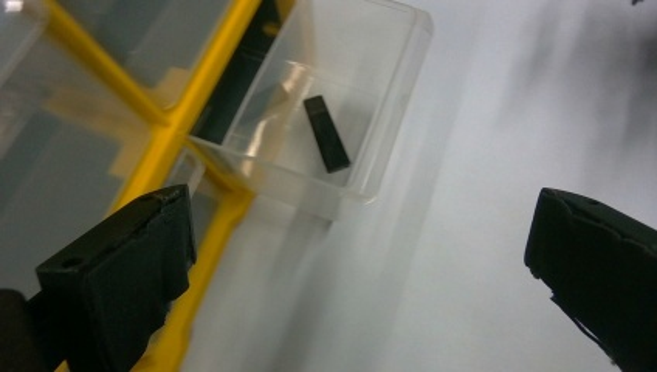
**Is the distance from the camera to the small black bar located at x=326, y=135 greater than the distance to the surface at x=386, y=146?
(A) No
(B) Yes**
(B) Yes

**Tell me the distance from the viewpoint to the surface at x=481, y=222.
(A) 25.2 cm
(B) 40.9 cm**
(A) 25.2 cm

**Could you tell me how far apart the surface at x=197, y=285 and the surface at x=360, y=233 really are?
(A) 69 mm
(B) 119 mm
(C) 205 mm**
(B) 119 mm

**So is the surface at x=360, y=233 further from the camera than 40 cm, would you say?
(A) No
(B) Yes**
(A) No

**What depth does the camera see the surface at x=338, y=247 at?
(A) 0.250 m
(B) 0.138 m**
(A) 0.250 m

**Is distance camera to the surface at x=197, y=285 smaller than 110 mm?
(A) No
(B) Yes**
(A) No

